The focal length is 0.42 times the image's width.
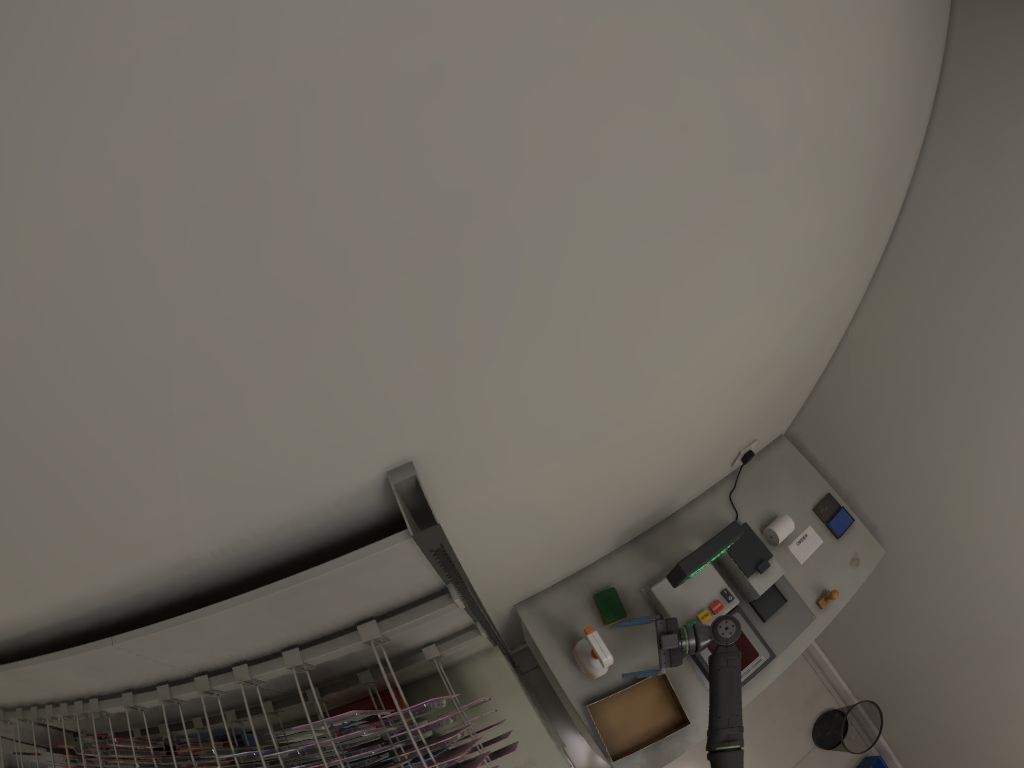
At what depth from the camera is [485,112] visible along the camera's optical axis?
0.24 metres

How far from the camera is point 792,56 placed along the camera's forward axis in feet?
0.97

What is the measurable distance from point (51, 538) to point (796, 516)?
1702mm

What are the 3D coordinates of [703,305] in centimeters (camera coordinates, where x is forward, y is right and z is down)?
(51.6, 24.9, -10.2)

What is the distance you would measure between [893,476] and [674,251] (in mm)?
1253

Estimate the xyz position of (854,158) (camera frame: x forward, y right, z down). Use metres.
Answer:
(0.468, 0.549, -0.362)

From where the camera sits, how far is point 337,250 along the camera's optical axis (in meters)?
0.26

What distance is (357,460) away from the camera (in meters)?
0.40

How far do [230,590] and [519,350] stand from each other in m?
0.49

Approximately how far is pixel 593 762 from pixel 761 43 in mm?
2227

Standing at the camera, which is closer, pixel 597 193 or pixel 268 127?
pixel 268 127

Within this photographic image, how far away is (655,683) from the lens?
2.892ft

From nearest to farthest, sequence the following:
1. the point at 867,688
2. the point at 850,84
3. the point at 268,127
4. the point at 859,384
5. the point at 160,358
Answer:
the point at 268,127, the point at 160,358, the point at 850,84, the point at 859,384, the point at 867,688

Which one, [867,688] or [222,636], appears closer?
[222,636]

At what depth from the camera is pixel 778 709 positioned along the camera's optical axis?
1342mm

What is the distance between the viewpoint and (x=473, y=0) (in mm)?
183

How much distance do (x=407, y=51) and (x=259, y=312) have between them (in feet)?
0.63

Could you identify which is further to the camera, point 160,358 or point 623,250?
point 623,250

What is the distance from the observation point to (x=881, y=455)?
100.1 cm

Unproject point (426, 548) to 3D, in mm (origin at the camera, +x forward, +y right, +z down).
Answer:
(410, -87, 167)

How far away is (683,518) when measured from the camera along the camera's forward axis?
1.20m

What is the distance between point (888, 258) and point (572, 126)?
109.8 centimetres

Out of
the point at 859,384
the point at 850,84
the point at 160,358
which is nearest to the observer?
the point at 160,358
